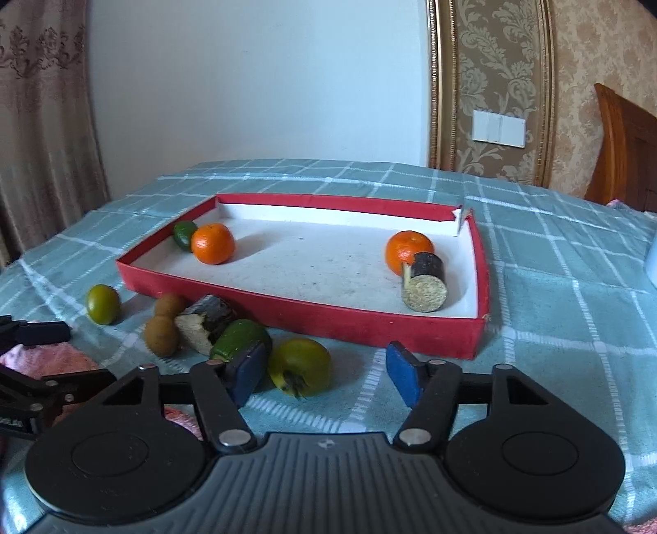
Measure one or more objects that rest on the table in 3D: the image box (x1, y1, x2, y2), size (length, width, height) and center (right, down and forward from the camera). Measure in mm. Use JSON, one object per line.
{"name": "green round fruit", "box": [268, 338, 331, 398], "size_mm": [31, 27, 29], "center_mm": [-15, 60, 162]}

